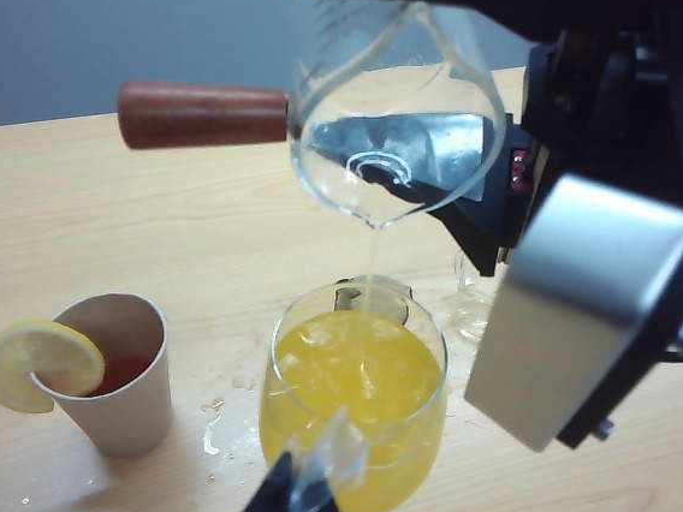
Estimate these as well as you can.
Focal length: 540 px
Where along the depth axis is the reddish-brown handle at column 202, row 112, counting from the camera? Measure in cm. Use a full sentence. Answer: The estimated depth of the reddish-brown handle at column 202, row 112 from the camera is 15 centimeters.
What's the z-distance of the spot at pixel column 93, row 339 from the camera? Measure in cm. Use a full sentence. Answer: The range from the camera to the spot at pixel column 93, row 339 is 35 centimeters.
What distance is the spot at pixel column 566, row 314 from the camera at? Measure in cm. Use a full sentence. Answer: Relative to the camera, the spot at pixel column 566, row 314 sits at a depth of 9 centimeters.
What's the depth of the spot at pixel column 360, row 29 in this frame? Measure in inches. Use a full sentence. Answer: In camera coordinates, the spot at pixel column 360, row 29 has a depth of 5 inches.
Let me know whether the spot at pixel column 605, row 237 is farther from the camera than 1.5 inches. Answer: yes
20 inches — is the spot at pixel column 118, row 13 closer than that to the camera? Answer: no
